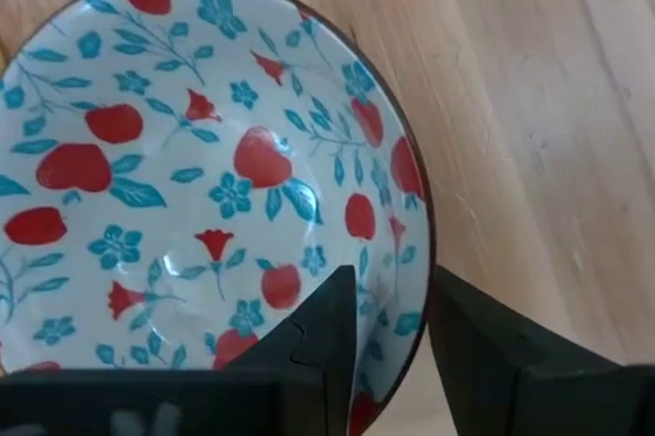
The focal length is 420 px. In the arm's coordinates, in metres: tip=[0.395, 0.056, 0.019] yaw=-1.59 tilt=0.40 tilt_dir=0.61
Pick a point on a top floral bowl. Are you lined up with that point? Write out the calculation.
Top floral bowl: at (197, 171)
Going straight down, the gripper lands at: (405, 261)
Gap right in the picture: about -0.067 m
Gap up in the picture: about 0.030 m
Picture right, in the arm's axes = (cos(yaw), sin(yaw)) = (cos(-1.59), sin(-1.59)) = (-0.019, -1.000)
Picture up, in the arm's axes = (-sin(yaw), cos(yaw)) = (1.000, -0.019)
Move = gap right * picture right + gap up * picture up = -0.067 * (-0.019, -1.000) + 0.030 * (1.000, -0.019) = (0.031, 0.066) m
Goal = tip + move = (0.395, 0.056) + (0.031, 0.066) = (0.426, 0.122) m
Length of the move = sqrt(0.031^2 + 0.066^2) = 0.073 m
Lined up (within 0.02 m)? 0.073 >= 0.02, so no
